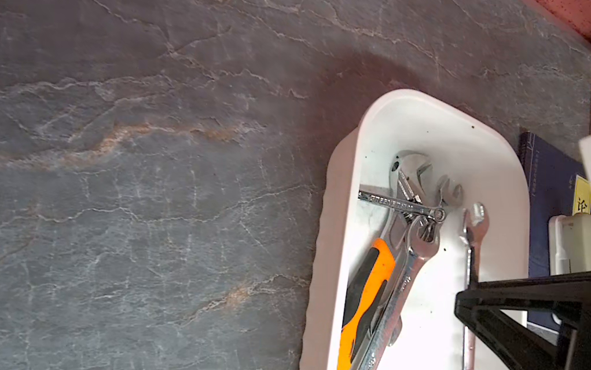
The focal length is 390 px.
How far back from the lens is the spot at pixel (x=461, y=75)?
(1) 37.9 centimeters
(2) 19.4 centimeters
1
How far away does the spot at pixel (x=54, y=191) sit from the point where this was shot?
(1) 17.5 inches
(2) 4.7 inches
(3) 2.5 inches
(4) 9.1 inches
4
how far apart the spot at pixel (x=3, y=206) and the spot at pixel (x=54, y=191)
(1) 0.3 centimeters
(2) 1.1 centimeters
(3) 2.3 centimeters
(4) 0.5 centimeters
3
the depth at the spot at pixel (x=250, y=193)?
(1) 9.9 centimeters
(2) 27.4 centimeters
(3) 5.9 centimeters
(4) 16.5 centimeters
2
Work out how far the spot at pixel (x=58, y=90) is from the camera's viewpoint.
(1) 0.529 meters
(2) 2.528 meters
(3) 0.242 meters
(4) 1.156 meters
3
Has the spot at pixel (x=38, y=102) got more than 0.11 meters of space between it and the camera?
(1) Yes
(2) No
1
